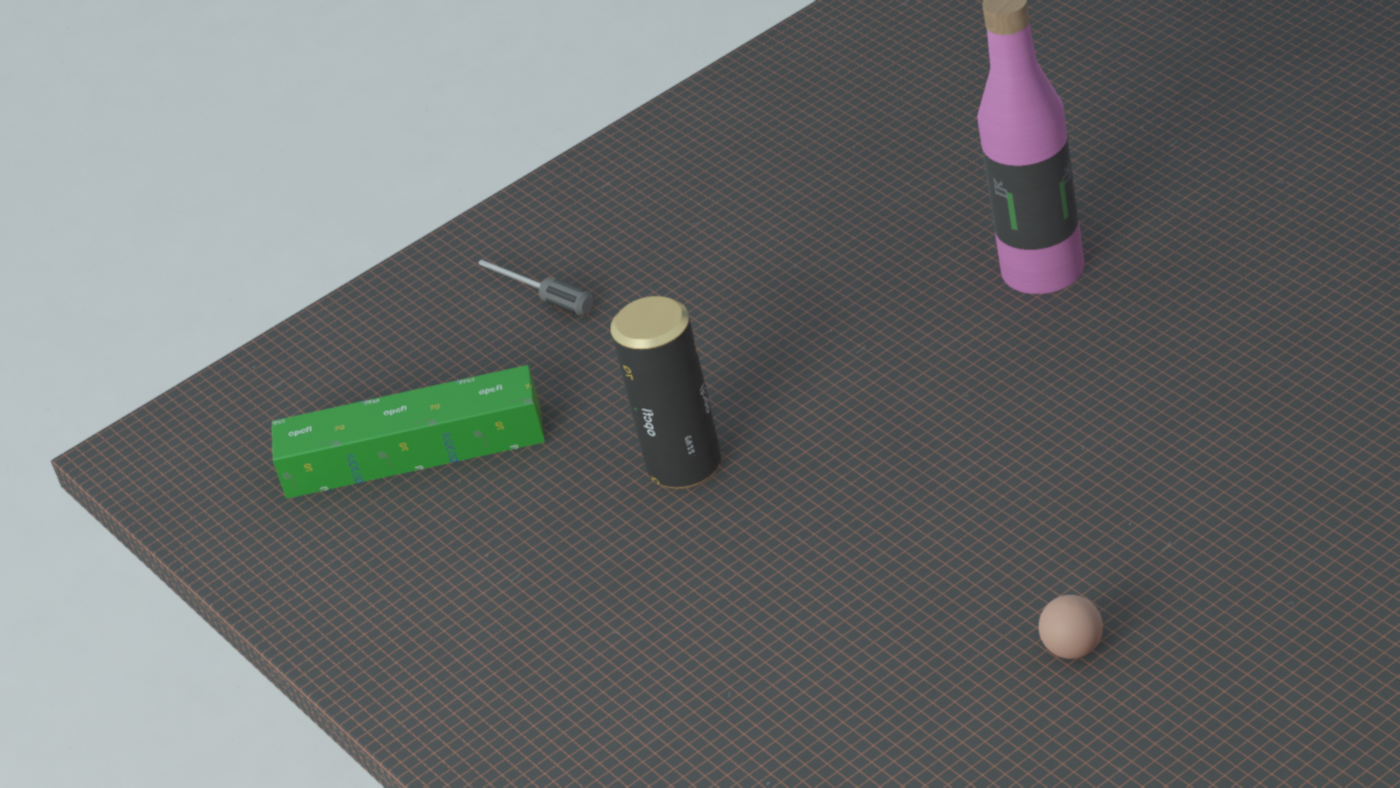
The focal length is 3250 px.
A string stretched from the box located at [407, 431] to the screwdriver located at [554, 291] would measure 0.19 m.
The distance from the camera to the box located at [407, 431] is 2.28 m.
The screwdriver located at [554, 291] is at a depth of 2.40 m.
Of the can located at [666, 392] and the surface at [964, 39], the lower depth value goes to the can located at [666, 392].
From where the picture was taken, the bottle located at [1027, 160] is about 2.25 m away.
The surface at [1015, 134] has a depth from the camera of 2.24 m.
